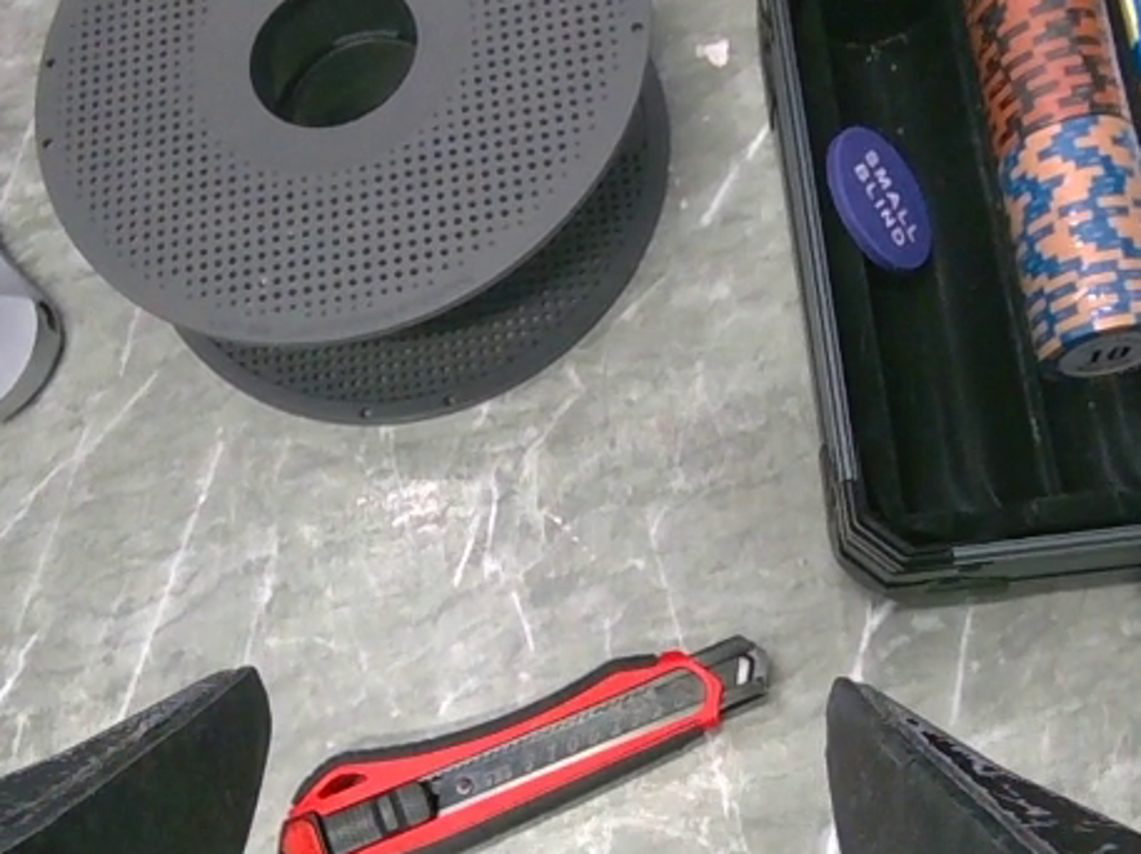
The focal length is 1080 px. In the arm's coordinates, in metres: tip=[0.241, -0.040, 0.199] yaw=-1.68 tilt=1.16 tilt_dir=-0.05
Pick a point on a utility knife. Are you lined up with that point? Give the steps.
Utility knife: at (515, 762)
Where the gripper would land, going straight down: (649, 795)
Gap right in the picture ≈ -0.039 m
Gap up in the picture ≈ 0.009 m
Picture right, in the arm's axes = (cos(yaw), sin(yaw)) = (cos(-1.68), sin(-1.68)) = (-0.109, -0.994)
Picture up, in the arm's axes = (-sin(yaw), cos(yaw)) = (0.994, -0.109)
Move = gap right · picture right + gap up · picture up = -0.039 · (-0.109, -0.994) + 0.009 · (0.994, -0.109) = (0.013, 0.038) m
New position = tip + move = (0.241, -0.040) + (0.013, 0.038) = (0.254, -0.002) m
Length of the move = √(0.013² + 0.038²) = 0.040 m
Lined up (within 0.02 m)? 0.040 ≥ 0.02, so no
